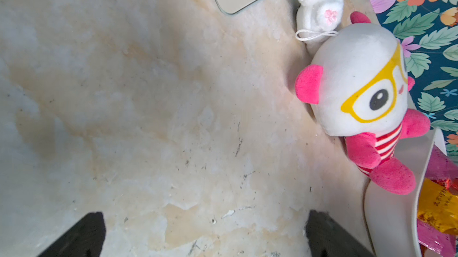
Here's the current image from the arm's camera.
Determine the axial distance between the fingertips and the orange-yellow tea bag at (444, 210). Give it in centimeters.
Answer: About 13.2 centimeters.
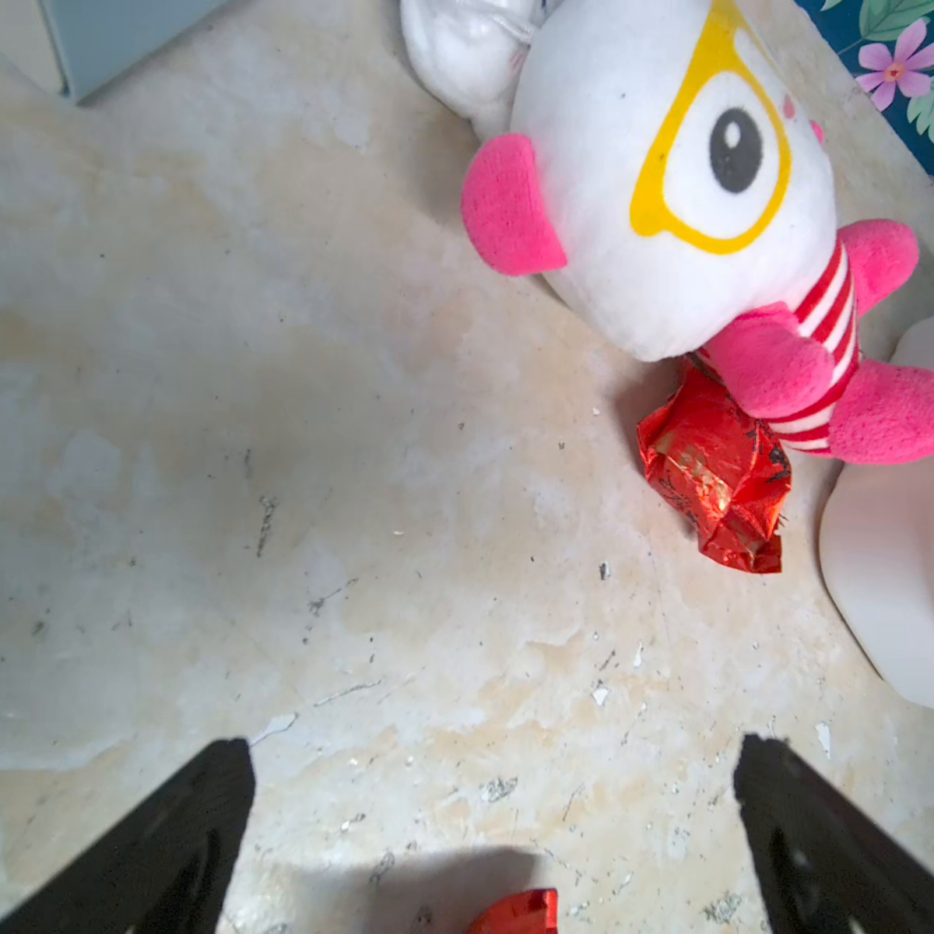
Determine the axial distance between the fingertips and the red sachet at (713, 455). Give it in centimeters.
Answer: About 12.6 centimeters.
